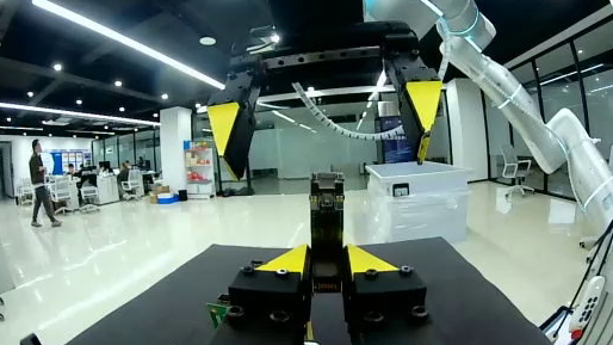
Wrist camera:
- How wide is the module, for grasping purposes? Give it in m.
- 0.014 metres
